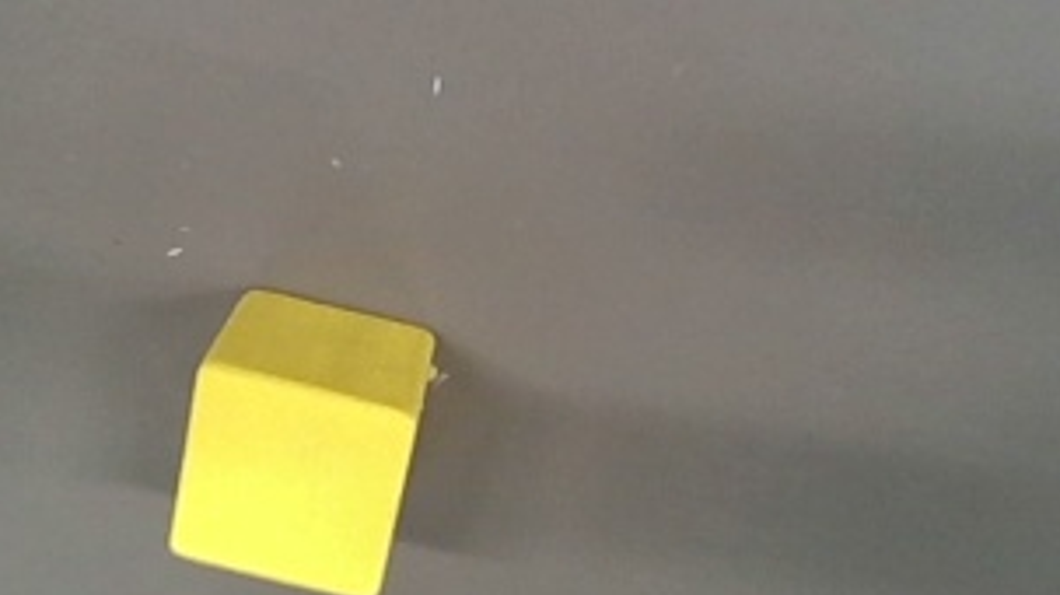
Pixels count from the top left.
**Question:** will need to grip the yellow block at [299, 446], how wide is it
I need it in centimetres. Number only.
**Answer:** 4.9

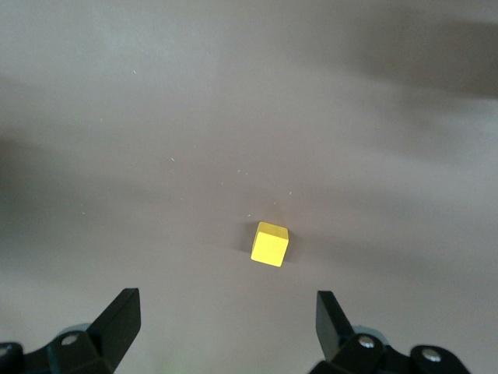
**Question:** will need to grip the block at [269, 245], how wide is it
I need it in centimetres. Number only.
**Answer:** 5.2

